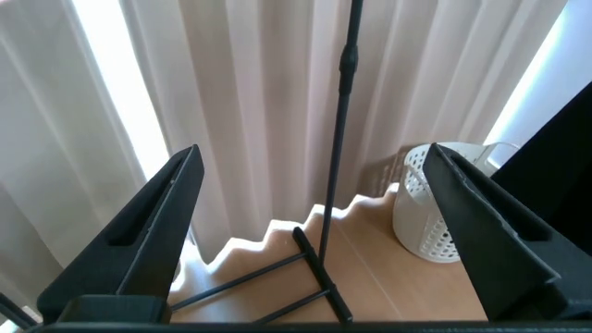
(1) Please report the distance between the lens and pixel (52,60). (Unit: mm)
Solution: The depth is 547 mm.
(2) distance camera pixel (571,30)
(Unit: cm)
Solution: Roughly 107 cm from the viewpoint.
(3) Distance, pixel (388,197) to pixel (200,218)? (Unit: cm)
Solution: Estimated: 88 cm.
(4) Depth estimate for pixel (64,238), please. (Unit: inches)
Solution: 30 in.
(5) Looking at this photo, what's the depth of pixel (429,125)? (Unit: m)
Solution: Estimated at 1.20 m.
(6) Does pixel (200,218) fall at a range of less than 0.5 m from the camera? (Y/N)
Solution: N.
